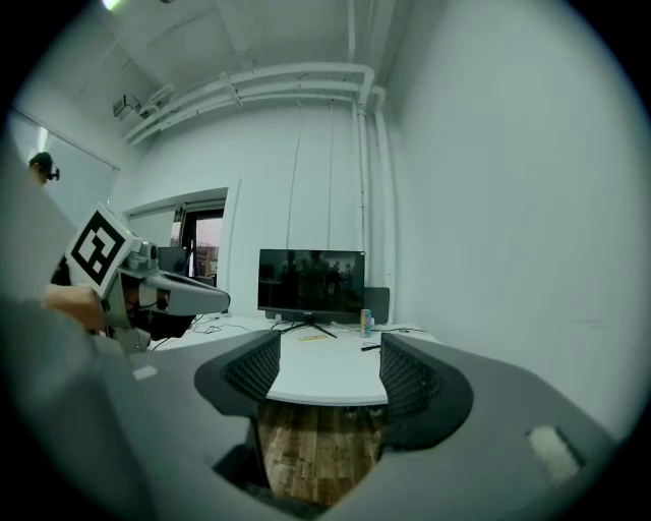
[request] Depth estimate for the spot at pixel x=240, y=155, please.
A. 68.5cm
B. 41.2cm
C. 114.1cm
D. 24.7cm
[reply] C
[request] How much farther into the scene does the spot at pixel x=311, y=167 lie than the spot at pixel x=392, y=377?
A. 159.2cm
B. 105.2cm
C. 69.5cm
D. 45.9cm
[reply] B
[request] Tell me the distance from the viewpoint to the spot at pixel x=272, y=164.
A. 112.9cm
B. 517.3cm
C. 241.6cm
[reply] A
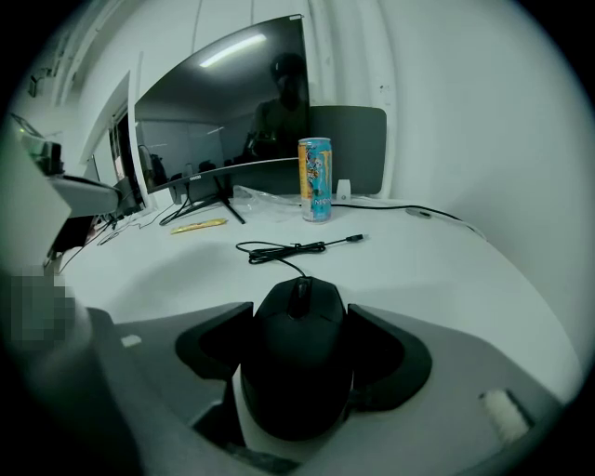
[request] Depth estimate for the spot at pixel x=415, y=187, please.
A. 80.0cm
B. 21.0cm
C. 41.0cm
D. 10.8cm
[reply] C
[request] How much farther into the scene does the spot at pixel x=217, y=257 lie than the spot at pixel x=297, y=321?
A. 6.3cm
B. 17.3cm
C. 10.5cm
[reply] C
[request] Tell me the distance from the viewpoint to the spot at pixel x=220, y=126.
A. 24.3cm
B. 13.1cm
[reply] A
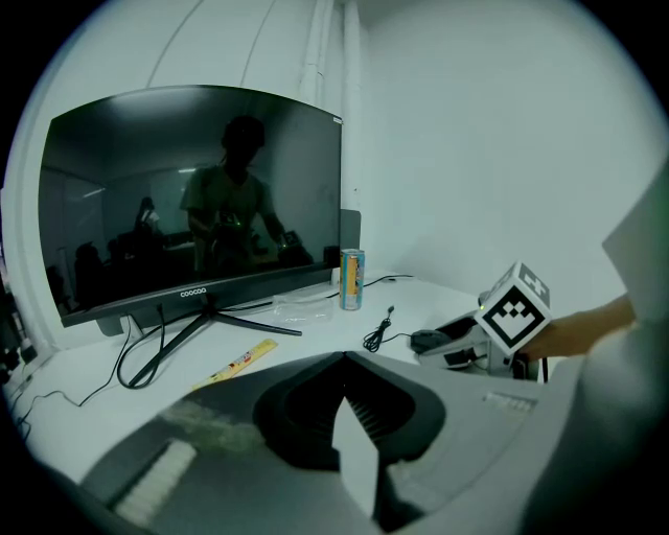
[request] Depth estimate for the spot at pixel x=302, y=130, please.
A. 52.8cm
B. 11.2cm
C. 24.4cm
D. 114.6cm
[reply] C
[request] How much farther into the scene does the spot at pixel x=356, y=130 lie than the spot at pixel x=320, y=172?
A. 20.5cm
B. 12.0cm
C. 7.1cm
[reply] A
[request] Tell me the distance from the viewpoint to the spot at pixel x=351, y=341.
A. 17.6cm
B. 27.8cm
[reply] B
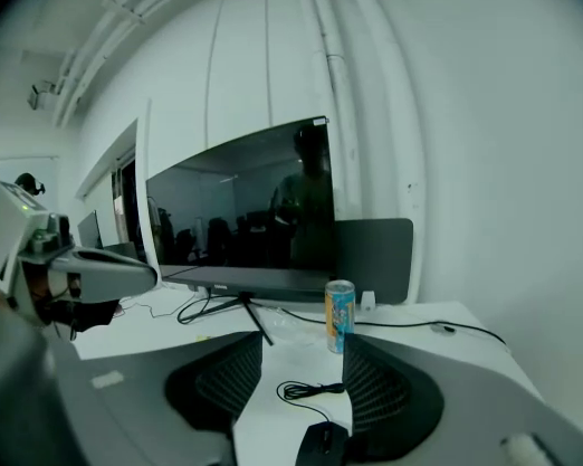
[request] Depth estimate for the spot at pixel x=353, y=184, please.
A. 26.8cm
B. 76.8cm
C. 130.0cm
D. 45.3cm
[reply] D
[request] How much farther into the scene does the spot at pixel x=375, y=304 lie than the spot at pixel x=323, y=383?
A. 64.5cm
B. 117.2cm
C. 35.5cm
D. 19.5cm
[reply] D
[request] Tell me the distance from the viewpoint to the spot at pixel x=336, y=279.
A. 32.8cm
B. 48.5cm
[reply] A
